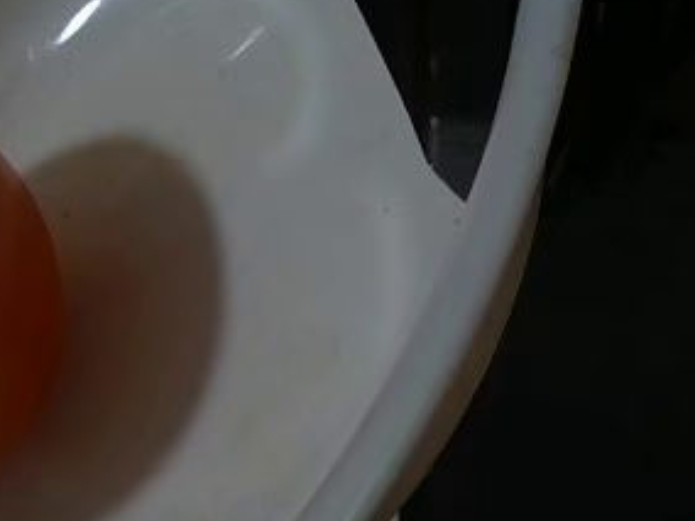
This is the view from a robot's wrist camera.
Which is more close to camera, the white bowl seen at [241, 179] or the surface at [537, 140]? The surface at [537, 140].
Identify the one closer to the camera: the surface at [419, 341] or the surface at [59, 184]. The surface at [419, 341].
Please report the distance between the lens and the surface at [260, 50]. 6.0 inches.
